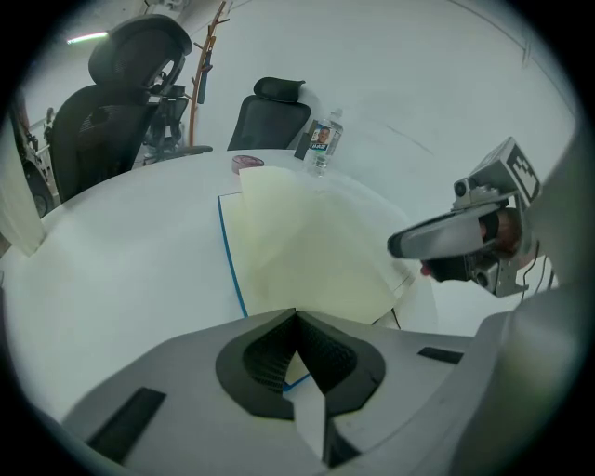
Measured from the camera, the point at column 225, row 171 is 247 mm away.
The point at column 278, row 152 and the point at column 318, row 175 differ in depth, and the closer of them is the point at column 318, row 175.
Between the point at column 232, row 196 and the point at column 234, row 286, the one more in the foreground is the point at column 234, row 286.
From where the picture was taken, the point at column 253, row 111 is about 706 mm away.
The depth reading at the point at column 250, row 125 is 747 mm.
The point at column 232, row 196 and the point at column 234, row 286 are 140 mm apart.
